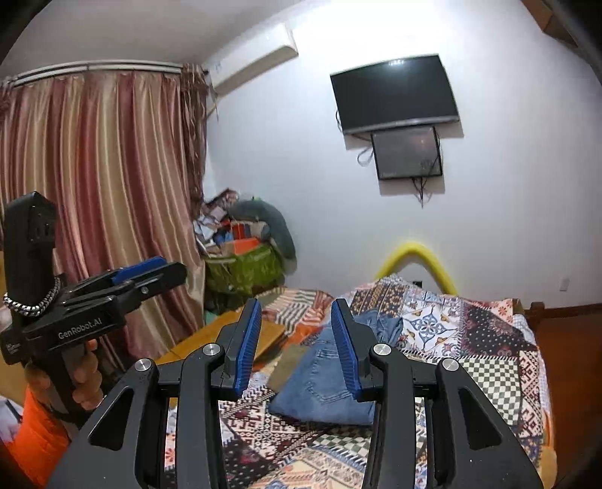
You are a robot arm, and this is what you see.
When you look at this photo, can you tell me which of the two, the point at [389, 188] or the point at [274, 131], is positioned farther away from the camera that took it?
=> The point at [274, 131] is the farther one.
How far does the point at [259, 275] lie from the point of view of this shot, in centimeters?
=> It's roughly 167 centimetres from the lens.
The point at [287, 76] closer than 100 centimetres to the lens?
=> No.
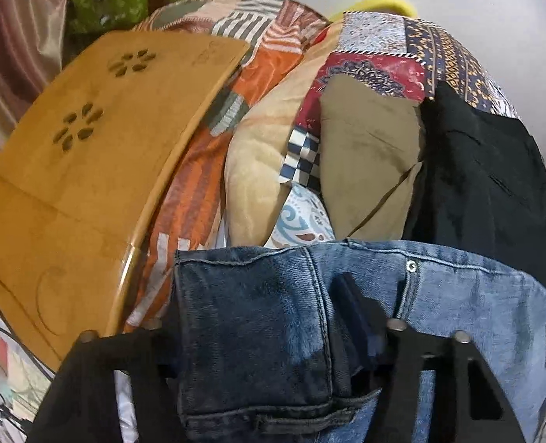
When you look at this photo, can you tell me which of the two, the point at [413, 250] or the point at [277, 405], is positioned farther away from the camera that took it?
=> The point at [413, 250] is the farther one.
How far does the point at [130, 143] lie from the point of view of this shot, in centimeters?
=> It's roughly 21 centimetres from the lens.
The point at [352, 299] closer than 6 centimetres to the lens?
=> No.
